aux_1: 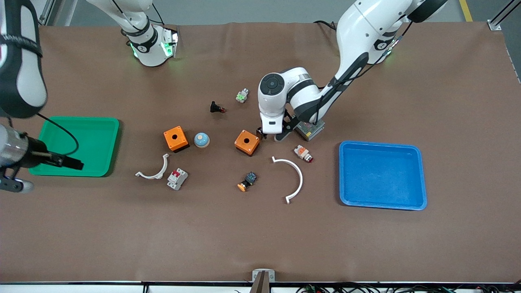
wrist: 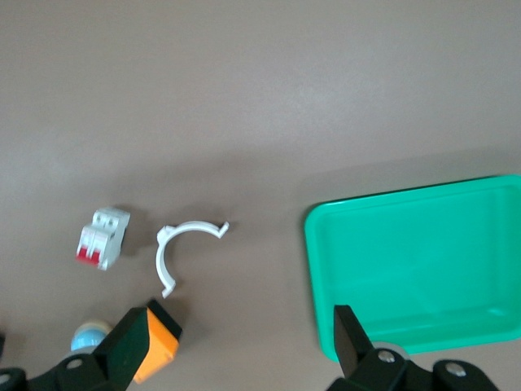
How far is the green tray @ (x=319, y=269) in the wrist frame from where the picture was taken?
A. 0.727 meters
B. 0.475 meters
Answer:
B
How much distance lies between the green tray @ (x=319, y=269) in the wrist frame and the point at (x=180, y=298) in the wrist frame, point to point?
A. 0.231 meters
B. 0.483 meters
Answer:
A
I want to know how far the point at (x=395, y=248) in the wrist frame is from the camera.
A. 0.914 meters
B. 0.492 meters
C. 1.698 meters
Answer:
B
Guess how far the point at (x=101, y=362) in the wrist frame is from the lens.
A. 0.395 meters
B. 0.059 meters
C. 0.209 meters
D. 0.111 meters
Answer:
D
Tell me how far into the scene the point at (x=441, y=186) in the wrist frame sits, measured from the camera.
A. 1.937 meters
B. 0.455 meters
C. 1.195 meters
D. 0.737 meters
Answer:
B
